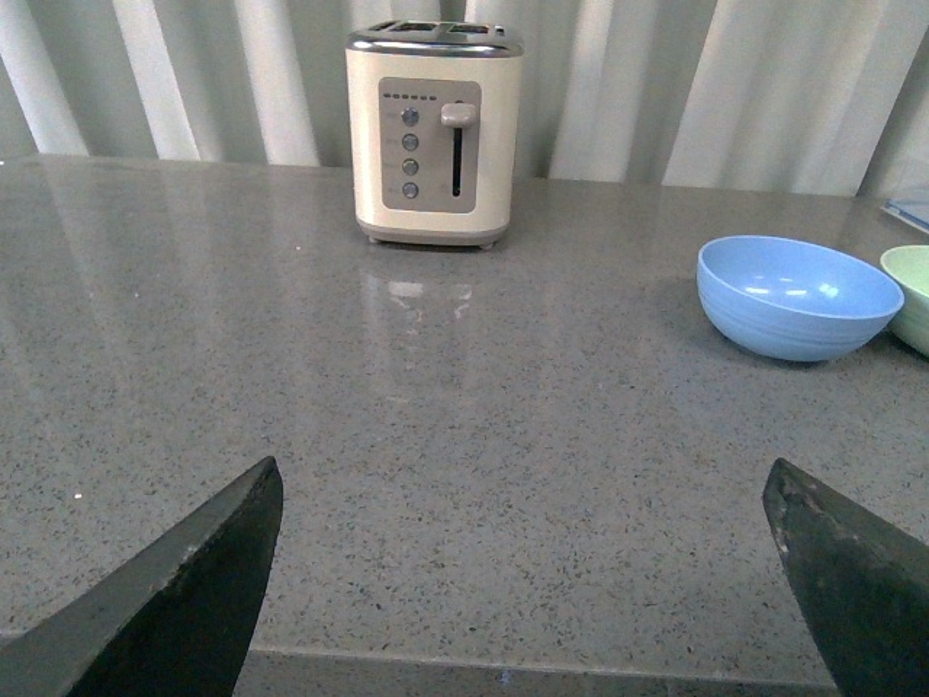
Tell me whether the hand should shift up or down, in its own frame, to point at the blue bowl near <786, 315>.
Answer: down
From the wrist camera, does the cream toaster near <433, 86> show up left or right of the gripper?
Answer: left
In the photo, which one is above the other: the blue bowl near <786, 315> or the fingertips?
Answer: The blue bowl near <786, 315>
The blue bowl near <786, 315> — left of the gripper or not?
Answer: No
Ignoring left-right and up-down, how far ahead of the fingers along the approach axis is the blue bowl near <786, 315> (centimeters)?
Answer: 25
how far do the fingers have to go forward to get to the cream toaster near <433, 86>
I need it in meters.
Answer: 0.43
